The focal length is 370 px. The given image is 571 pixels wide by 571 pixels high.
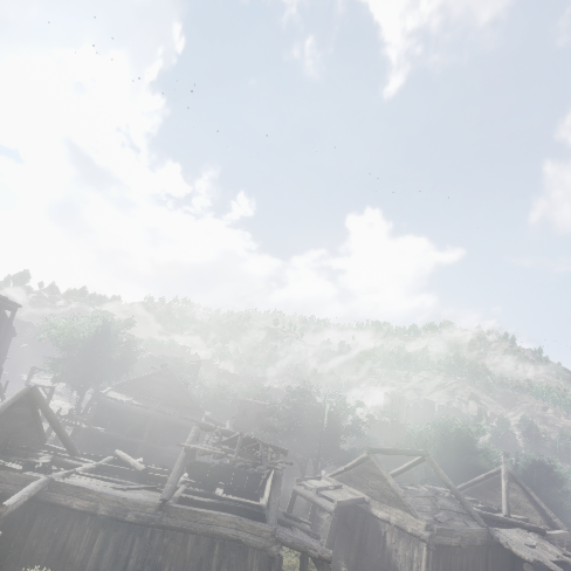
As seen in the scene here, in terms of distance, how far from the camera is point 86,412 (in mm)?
36150

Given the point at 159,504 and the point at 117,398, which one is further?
the point at 117,398

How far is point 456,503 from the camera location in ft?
73.4

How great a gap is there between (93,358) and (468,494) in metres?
40.1

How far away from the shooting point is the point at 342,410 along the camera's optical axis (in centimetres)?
3792

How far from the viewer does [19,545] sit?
1355cm

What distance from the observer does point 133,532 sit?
1426cm

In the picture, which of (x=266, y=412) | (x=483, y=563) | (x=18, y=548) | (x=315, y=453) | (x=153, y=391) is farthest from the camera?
(x=266, y=412)

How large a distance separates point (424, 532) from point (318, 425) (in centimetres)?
1898

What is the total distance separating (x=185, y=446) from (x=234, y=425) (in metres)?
26.1

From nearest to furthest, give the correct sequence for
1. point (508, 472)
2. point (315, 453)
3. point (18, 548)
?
point (18, 548) < point (508, 472) < point (315, 453)

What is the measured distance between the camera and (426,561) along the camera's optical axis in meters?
18.2

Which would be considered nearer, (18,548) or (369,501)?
(18,548)

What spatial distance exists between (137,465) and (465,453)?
34.2m

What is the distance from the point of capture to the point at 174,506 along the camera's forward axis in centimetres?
1478

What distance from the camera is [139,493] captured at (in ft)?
52.9

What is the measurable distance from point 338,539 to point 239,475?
7.60 m

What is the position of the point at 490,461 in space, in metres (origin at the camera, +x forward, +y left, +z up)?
(37.74, -20.79, -18.07)

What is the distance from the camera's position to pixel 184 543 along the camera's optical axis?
46.9 feet

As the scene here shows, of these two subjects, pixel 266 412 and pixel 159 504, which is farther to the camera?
pixel 266 412

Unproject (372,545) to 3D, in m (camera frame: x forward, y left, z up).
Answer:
(21.15, -4.97, -14.98)

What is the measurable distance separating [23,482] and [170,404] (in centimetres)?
1981

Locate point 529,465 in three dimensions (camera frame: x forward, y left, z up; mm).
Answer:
(42254, -27656, -20624)
